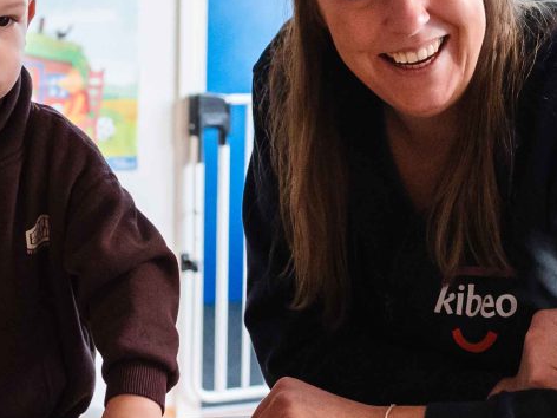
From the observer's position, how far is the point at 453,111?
1531 mm

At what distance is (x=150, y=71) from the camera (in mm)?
3467

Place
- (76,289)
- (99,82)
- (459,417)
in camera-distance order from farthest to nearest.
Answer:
1. (99,82)
2. (76,289)
3. (459,417)

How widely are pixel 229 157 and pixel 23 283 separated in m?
2.23

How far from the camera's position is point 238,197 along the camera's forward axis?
386cm

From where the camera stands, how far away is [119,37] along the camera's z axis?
3.42m

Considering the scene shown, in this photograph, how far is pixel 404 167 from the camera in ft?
5.09

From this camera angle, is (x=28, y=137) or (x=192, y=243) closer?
(x=28, y=137)

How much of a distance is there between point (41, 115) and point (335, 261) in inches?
13.9

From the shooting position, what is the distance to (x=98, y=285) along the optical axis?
1.45 meters

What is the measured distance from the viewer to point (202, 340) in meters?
3.99

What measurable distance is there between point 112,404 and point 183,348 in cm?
227

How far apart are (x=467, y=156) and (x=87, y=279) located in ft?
1.34

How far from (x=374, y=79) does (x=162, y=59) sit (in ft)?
6.64

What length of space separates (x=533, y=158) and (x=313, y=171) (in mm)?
250

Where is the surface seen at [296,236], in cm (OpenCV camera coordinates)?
(2, 3, 153)

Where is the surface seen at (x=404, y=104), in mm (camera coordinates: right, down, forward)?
(132, -110, 1484)

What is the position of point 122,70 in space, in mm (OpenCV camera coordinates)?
(-379, -337, 3438)

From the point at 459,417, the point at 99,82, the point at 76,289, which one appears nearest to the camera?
the point at 459,417

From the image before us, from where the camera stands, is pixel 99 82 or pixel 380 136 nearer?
pixel 380 136

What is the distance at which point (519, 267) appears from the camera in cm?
142

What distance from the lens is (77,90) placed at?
11.2ft
